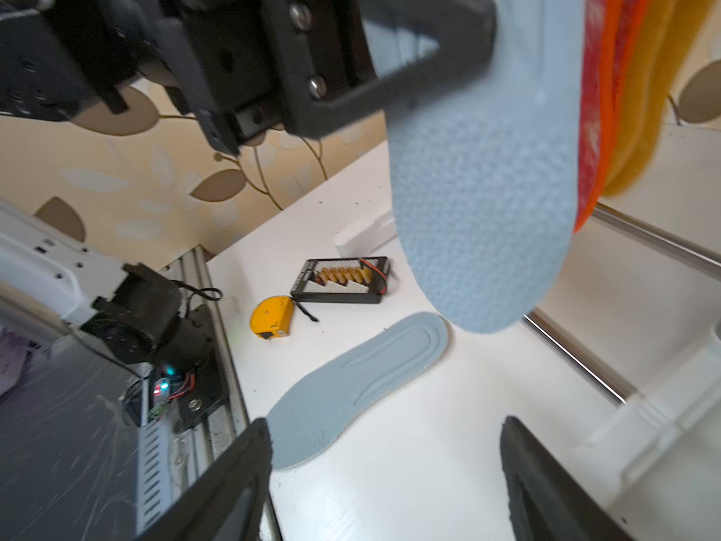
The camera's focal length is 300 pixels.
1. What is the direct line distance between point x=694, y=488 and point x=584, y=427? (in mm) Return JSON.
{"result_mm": 67}
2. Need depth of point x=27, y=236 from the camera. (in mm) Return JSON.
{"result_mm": 330}
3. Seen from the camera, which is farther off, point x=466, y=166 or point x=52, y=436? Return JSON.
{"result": "point x=52, y=436"}
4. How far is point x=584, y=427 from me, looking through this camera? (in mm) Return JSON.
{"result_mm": 239}
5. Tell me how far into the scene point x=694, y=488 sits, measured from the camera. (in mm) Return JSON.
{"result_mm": 195}
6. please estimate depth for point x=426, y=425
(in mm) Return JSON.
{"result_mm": 289}
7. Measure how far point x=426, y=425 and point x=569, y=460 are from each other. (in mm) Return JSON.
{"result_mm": 120}
